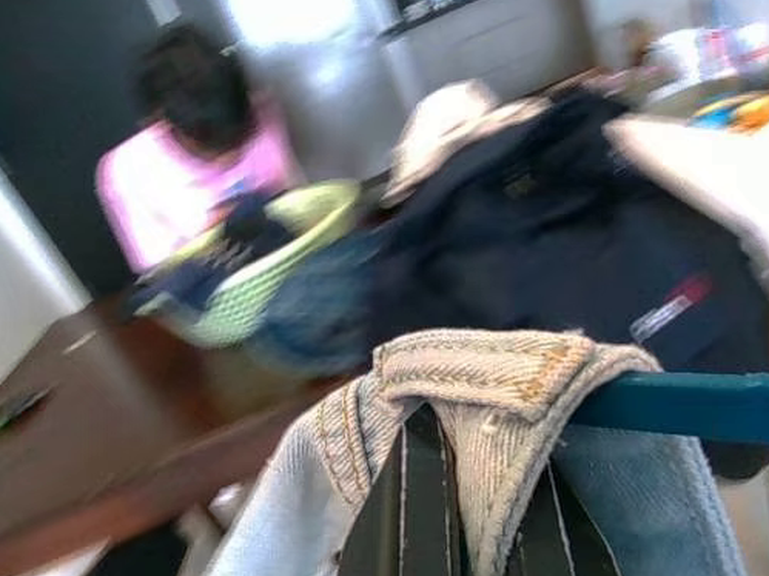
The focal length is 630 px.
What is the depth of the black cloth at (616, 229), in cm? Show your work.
Real size ~ 24.7 cm
Opposite edges: (400, 212), (735, 239)
Apparent size = sqrt((735 - 400)**2 + (239 - 212)**2) = 336 px
Distance = focal length * real size / apparent size = 630 * 24.7 / 336 = 46.3 cm
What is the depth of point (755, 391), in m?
0.08
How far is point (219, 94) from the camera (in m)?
1.12
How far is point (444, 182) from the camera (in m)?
0.48
